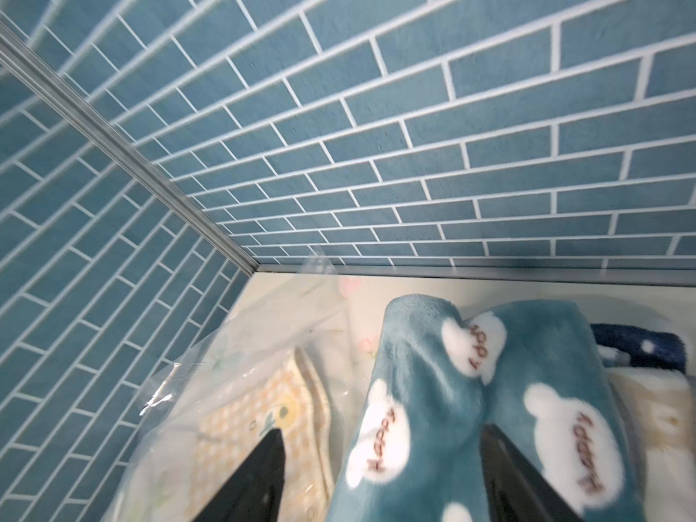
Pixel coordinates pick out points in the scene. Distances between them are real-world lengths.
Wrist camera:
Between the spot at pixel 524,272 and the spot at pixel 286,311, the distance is 47 centimeters.
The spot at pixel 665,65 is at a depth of 20 centimeters.
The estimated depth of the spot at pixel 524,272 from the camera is 43 centimeters.
